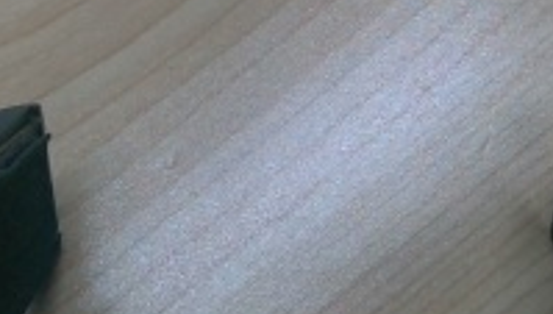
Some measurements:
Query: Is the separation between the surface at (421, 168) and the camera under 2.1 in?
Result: Nope.
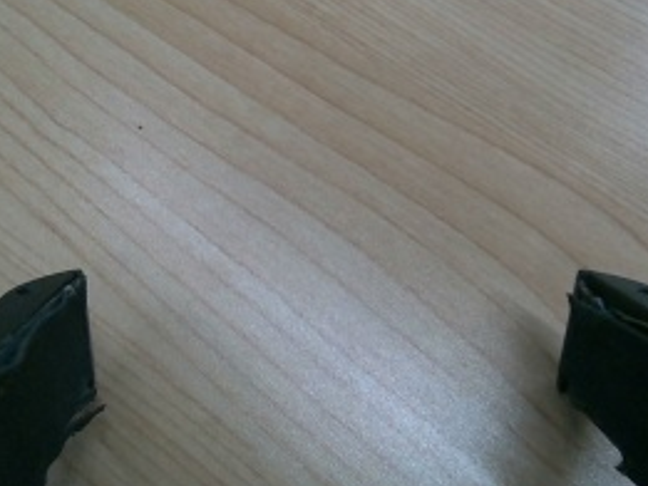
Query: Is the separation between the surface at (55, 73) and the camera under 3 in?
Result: Nope.
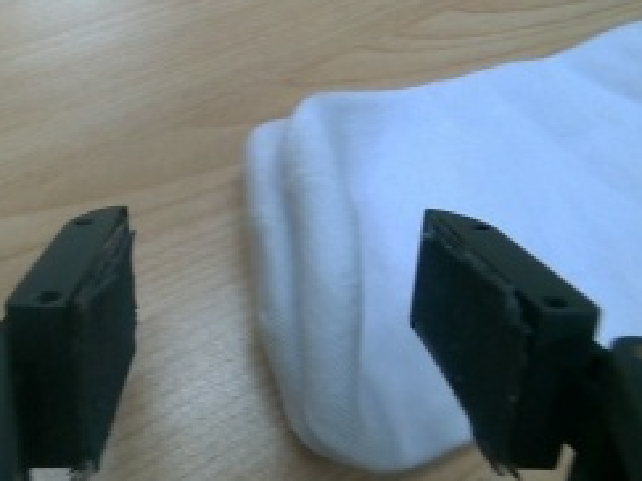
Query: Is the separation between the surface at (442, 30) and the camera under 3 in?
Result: Nope.
